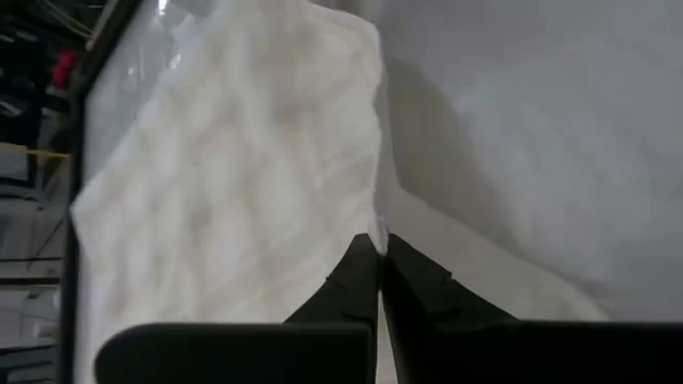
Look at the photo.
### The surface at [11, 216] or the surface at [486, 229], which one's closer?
the surface at [486, 229]

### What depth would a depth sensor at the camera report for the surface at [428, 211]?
about 17.5 centimeters

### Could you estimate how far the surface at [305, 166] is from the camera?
about 23.2 centimeters

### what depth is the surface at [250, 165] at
about 26.9 centimeters

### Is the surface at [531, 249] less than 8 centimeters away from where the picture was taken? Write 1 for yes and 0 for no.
0

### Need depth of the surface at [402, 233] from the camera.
about 18.2 centimeters

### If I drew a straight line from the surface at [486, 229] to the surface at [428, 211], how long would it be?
about 3.0 centimeters

